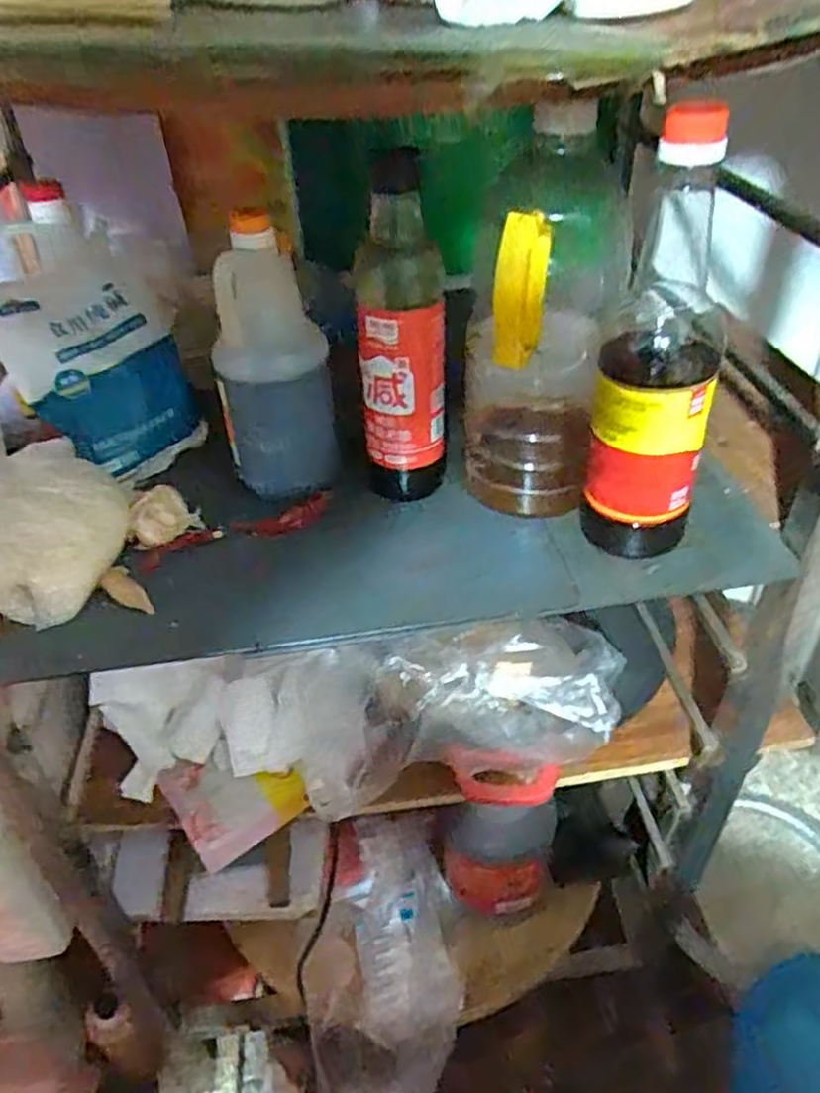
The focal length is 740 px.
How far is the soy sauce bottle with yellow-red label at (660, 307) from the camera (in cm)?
47.8
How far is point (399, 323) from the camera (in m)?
0.521
